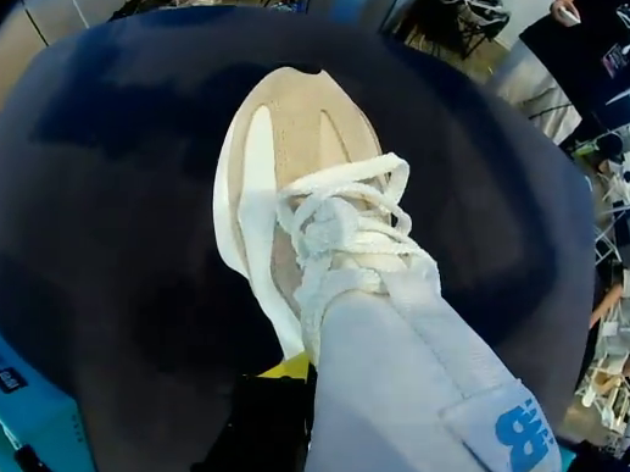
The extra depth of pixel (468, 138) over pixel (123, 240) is 0.090 m.
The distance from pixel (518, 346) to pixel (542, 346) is 0.091 m.
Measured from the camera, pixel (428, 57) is 0.332 m away.
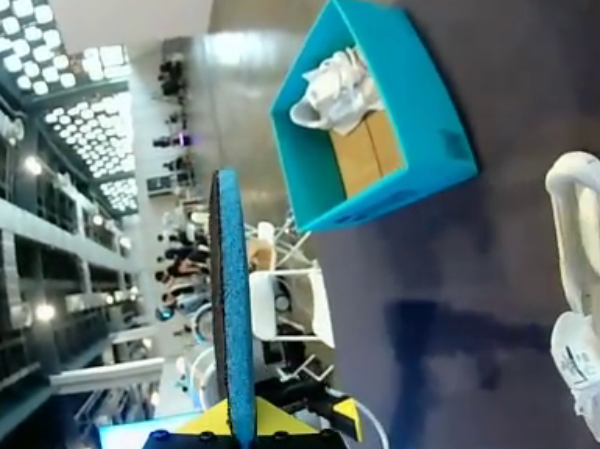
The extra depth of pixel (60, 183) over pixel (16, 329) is 2.051 m.
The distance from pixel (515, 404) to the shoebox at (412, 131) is 0.395 m.
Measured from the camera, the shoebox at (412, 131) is 0.369 m away.
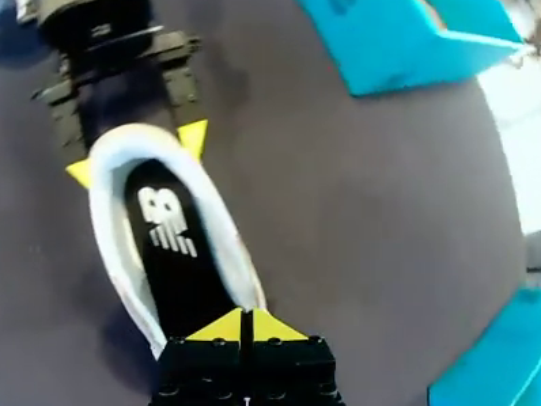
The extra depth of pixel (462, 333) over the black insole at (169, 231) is 0.137 m.
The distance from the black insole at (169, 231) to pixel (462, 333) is 0.430 m.
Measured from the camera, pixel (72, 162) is 0.167 m away.
